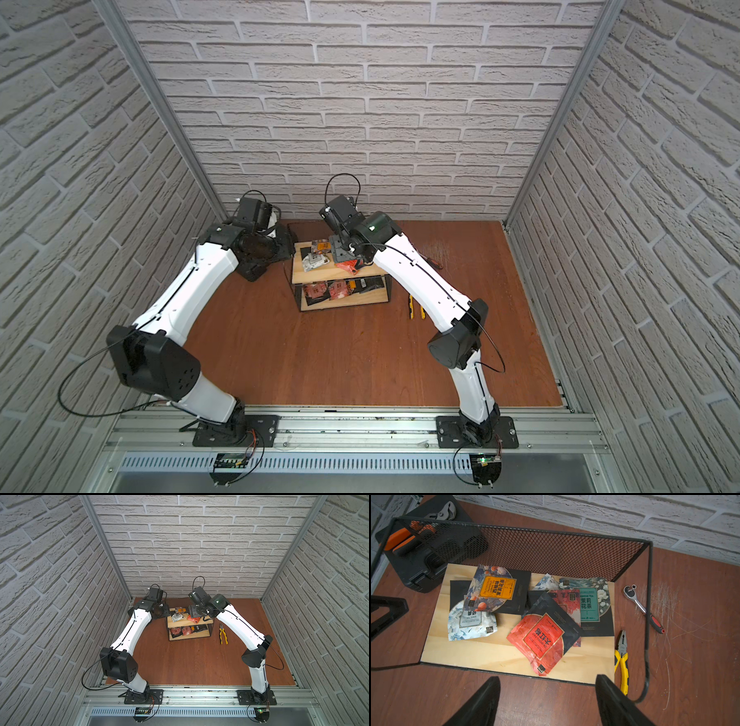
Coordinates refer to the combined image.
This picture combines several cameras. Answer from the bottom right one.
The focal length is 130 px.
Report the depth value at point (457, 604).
0.214 m.
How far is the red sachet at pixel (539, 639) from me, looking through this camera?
0.200 m.
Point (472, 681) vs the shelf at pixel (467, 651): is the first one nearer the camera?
No.
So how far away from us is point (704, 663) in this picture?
0.389 m.
